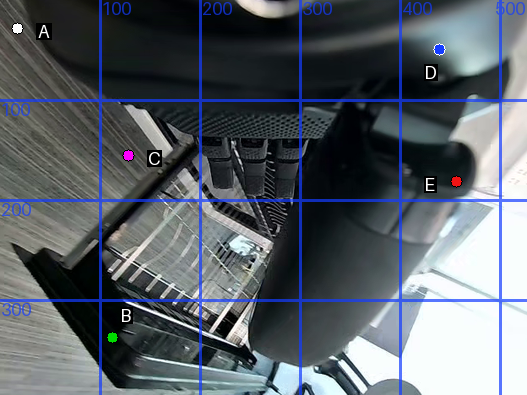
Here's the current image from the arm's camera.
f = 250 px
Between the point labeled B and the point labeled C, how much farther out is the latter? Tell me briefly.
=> Around 0.54 m, I think.
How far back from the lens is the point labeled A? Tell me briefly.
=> Somewhere near 0.48 m.
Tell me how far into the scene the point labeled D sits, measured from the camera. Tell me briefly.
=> About 0.04 m from the camera.
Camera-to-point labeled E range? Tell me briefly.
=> The point labeled E sits about 0.04 m away.
